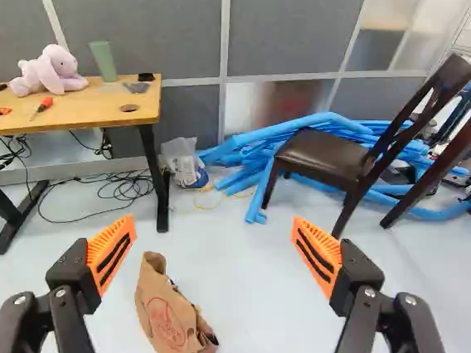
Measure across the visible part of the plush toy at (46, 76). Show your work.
Real size ~ 29.2 cm
Edge pixels: (14, 94), (76, 61)
Apparent size = sqrt((76 - 14)**2 + (94 - 61)**2) = 70 px
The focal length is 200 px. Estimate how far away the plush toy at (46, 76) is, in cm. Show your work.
Distance = focal length * real size / apparent size = 200 * 29.2 / 70 = 83.4 cm
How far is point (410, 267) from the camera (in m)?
1.015
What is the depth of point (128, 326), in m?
0.823
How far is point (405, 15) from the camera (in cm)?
118.9
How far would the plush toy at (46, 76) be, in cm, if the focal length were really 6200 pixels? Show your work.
Distance = focal length * real size / apparent size = 6200 * 29.2 / 70 = 2586.3 cm
